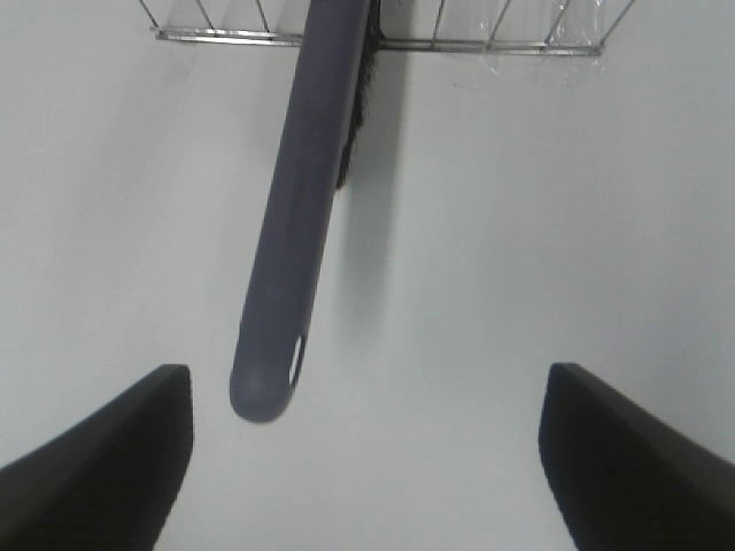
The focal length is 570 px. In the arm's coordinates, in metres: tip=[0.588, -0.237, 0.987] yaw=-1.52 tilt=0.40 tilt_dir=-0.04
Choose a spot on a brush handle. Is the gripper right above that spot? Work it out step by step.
Brush handle: pixel (279, 301)
Where the gripper would land: (343, 318)
Error right in the picture: about -0.029 m
Error up in the picture: about 0.017 m
Picture right, in the arm's axes = (cos(yaw), sin(yaw)) = (cos(-1.52), sin(-1.52)) = (0.051, -0.999)
Picture up, in the arm's axes = (-sin(yaw), cos(yaw)) = (0.999, 0.051)
Move = error right * picture right + error up * picture up = -0.029 * (0.051, -0.999) + 0.017 * (0.999, 0.051) = (0.016, 0.030) m
New position = tip + move = (0.588, -0.237) + (0.016, 0.030) = (0.604, -0.207) m
Length of the move = sqrt(0.016^2 + 0.030^2) = 0.034 m
Lined up (within 0.02 m)? 0.034 >= 0.02, so no
